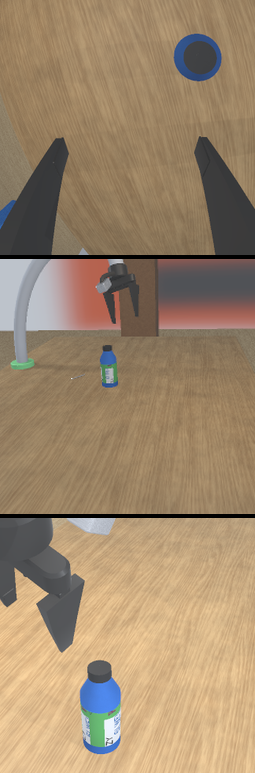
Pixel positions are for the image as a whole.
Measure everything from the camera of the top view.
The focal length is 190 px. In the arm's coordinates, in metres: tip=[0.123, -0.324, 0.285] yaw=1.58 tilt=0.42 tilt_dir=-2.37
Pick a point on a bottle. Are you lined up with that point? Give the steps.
Bottle: at (197, 57)
Going straight down, the gripper lands at: (167, 88)
Gap right in the image: about 0.038 m
Gap up in the image: about 0.055 m
Image right, in the arm's axes = (cos(yaw), sin(yaw)) = (cos(1.58), sin(1.58)) = (-0.009, 1.000)
Image up, in the arm's axes = (-sin(yaw), cos(yaw)) = (-1.000, -0.009)
Move = gap right * image right + gap up * image up = 0.038 * (-0.009, 1.000) + 0.055 * (-1.000, -0.009) = (-0.055, 0.038) m
Target = tip + move = (0.123, -0.324) + (-0.055, 0.038) = (0.068, -0.286) m
Distance to move = sqrt((-0.055)^2 + 0.038^2) = 0.067 m
Lined up (within 0.02 m)? 0.067 >= 0.02, so no
